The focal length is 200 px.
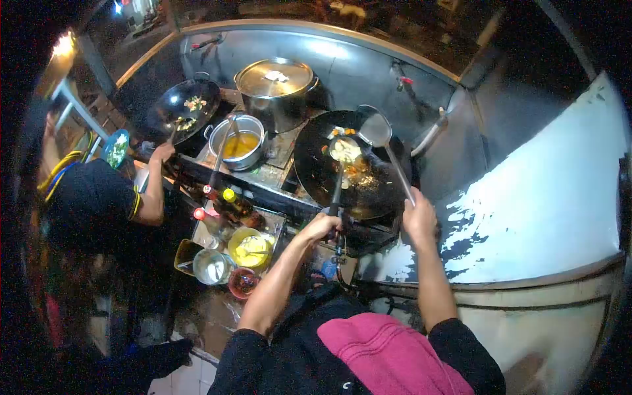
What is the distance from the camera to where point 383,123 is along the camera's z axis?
25.76 inches

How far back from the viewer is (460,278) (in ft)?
1.247

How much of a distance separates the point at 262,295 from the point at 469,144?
0.828 meters

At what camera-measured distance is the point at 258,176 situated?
778 mm

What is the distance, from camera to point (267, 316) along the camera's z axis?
349 mm

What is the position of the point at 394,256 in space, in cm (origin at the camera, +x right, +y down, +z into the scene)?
(29.8, 21.7, 80.0)

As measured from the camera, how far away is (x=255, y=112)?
2.541 feet

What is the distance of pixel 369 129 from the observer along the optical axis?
2.312ft

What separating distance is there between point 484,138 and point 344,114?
639mm

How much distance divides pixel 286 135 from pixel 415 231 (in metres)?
0.698

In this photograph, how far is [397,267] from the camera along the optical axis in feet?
2.451

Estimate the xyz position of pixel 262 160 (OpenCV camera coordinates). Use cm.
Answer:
(-25.3, -18.7, 80.2)

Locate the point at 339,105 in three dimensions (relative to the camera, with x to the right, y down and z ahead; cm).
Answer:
(7.7, -49.4, 91.6)

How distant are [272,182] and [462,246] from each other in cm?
67.9

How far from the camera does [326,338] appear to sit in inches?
11.04

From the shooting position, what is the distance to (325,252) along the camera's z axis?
4.801 ft
